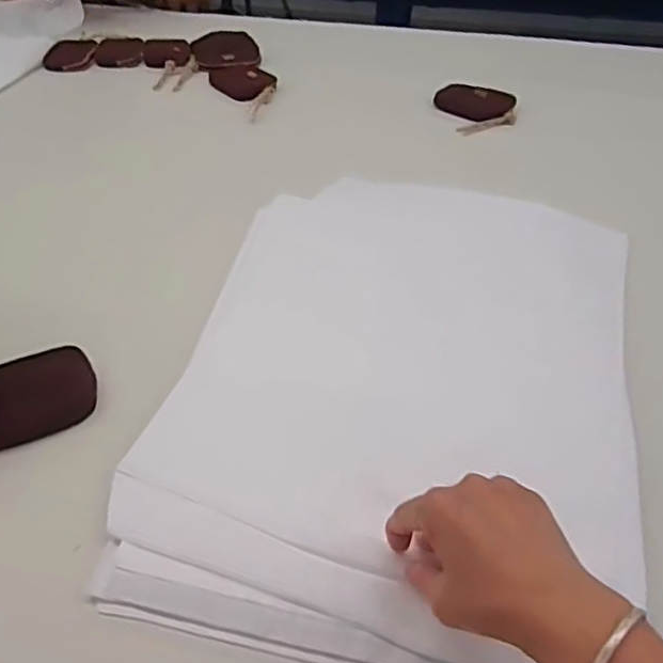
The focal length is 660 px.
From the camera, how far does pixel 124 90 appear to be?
1062 mm

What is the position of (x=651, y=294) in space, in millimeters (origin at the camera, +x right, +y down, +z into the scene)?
(335, -42, 727)

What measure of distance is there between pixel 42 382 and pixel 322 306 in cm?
27.3

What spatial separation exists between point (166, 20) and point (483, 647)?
1287 millimetres

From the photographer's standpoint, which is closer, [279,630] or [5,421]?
[279,630]

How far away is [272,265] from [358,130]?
0.374 metres

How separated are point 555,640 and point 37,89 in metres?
1.095

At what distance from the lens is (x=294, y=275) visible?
692 mm

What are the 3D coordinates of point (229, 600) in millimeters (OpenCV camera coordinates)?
(-69, 177, 445)

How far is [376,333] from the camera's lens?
62.7 cm

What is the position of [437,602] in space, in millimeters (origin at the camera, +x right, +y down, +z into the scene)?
(58, 151, 388)

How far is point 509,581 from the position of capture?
0.355m

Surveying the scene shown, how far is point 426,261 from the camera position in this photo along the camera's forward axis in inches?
28.05

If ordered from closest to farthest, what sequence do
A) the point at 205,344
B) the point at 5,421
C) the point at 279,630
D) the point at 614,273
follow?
the point at 279,630
the point at 5,421
the point at 205,344
the point at 614,273

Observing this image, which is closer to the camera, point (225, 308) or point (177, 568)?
point (177, 568)

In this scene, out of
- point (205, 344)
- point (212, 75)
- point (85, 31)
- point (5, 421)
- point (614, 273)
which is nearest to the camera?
point (5, 421)

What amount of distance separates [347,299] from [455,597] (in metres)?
0.341

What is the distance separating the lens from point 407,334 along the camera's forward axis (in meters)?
0.625

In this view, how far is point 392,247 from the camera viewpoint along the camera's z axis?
0.730m

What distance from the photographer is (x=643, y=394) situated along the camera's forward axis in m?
0.673

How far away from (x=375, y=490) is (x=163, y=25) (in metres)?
1.138

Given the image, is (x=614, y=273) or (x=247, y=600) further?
(x=614, y=273)

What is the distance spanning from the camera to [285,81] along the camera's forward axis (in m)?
1.080
